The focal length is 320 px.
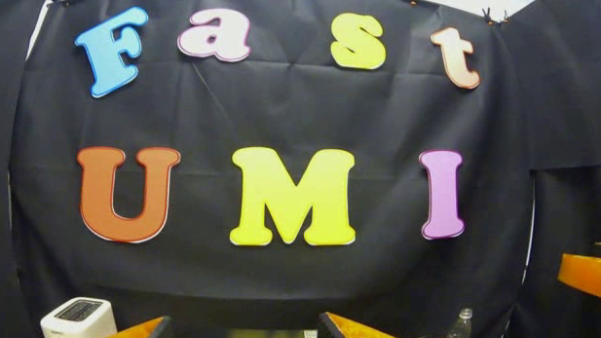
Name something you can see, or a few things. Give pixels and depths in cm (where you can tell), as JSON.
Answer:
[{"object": "white toaster", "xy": [77, 324], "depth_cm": 43.2}, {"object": "clear bottle", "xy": [458, 335]}]

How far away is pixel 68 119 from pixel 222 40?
552 mm

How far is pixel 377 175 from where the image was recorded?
858 millimetres

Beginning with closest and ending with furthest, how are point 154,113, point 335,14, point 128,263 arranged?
1. point 128,263
2. point 154,113
3. point 335,14

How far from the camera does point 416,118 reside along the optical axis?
0.891m

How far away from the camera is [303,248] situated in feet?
2.565

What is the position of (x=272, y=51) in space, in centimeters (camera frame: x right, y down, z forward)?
(-7.5, -41.2, 89.0)

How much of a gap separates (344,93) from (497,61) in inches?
27.17

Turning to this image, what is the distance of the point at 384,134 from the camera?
88.1cm

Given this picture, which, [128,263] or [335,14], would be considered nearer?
[128,263]

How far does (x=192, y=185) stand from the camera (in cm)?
77.3

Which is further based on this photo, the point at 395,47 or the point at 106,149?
the point at 395,47

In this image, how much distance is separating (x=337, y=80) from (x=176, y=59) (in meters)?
0.487

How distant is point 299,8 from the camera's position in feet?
3.034

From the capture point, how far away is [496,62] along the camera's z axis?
962 millimetres

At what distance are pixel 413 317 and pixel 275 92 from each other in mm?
865

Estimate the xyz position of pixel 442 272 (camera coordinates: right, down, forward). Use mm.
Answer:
(450, 345, 837)

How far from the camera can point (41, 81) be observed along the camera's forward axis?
69.5 cm
